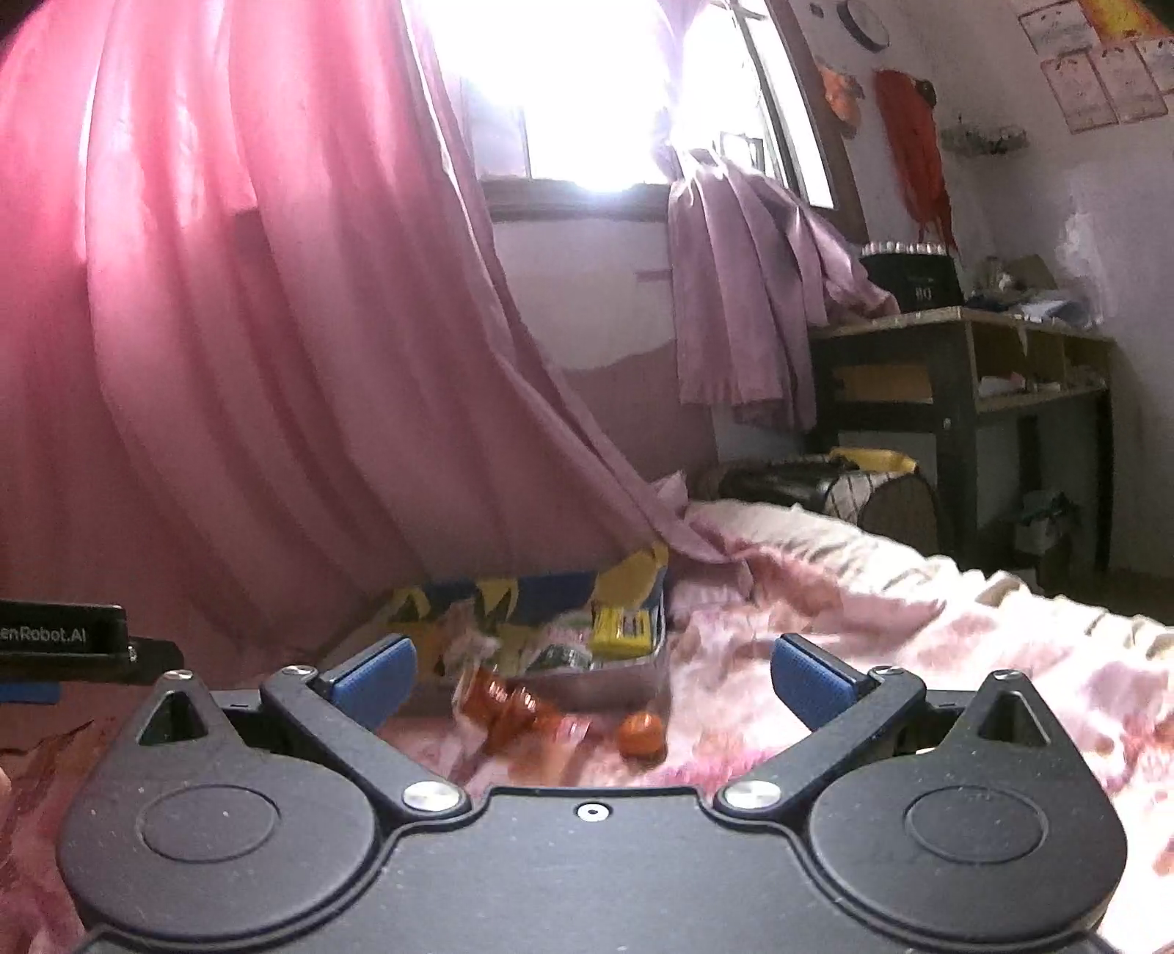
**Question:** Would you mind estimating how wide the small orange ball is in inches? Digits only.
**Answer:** 1.4

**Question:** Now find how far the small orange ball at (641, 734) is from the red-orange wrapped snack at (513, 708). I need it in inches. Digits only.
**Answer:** 3.7

